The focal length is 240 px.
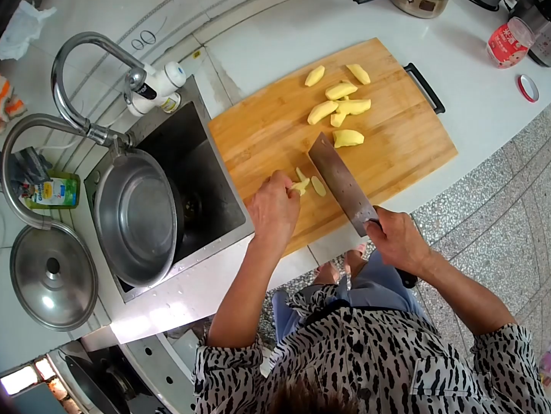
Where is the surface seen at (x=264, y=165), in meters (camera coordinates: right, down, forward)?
(-0.021, -0.073, 0.414)

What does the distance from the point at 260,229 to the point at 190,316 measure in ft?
1.09

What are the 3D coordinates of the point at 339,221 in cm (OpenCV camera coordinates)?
(10.8, 2.4, 38.8)

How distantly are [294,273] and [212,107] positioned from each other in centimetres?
38.2

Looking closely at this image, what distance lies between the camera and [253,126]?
42.3 centimetres

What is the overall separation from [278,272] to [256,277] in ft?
0.42

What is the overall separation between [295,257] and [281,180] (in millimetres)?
157

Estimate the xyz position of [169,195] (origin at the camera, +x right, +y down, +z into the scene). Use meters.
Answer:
(-0.235, -0.023, 0.480)

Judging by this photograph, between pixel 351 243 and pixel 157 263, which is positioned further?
pixel 157 263

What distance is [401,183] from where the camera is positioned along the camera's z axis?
363 millimetres

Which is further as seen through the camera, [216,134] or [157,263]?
[157,263]

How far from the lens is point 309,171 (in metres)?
0.40

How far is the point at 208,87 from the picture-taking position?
47.2 centimetres

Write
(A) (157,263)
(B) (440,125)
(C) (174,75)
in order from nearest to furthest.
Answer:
1. (B) (440,125)
2. (C) (174,75)
3. (A) (157,263)

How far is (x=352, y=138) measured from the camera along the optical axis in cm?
36.6

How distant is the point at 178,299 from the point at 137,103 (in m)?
0.45

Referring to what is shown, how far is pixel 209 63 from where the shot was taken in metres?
0.48

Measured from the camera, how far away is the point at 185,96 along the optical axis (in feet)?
1.59

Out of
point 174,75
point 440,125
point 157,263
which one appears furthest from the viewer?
point 157,263

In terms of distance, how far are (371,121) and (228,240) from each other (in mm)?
350

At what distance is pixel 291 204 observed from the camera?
342 mm

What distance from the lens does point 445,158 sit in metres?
0.34
